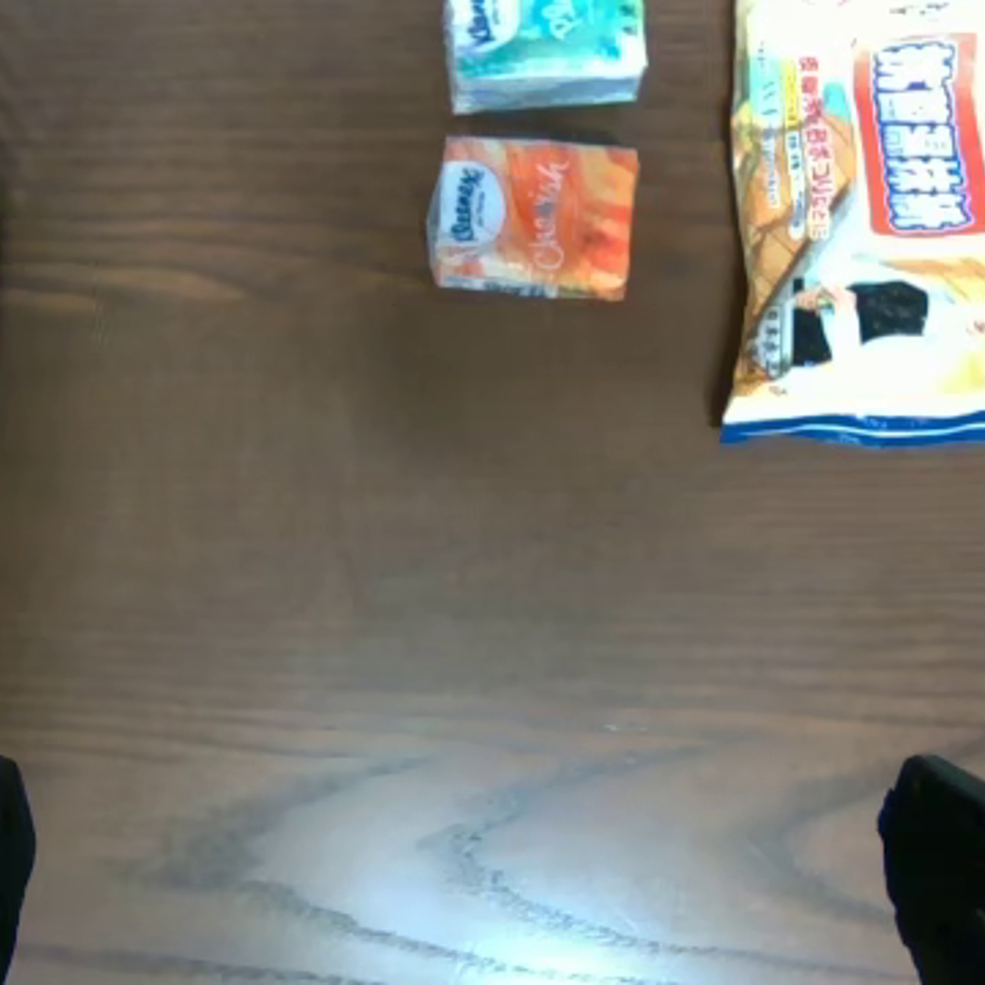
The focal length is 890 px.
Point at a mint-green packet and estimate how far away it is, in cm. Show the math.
Position in the image: (540, 53)
Edge pixels: (449, 58), (643, 45)
Apparent size = sqrt((643 - 449)**2 + (58 - 45)**2) = 194 px
True size ~ 7.2 cm
Distance = focal length * true size / apparent size = 890 * 7.2 / 194 = 33.0 cm
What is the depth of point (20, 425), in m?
0.352
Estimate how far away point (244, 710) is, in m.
0.336
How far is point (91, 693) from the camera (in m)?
0.339
